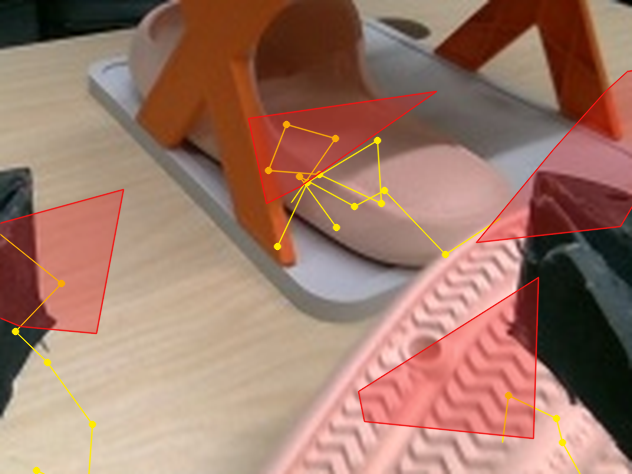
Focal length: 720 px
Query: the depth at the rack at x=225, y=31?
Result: about 293 mm
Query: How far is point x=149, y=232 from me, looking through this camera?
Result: about 334 mm
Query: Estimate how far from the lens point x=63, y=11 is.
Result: about 1104 mm
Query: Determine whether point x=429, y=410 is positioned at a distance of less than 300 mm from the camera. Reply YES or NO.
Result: YES
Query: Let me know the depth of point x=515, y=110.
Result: about 460 mm
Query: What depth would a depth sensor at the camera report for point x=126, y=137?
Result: about 400 mm
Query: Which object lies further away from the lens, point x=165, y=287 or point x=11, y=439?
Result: point x=165, y=287
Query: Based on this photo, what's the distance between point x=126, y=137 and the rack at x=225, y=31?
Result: about 132 mm
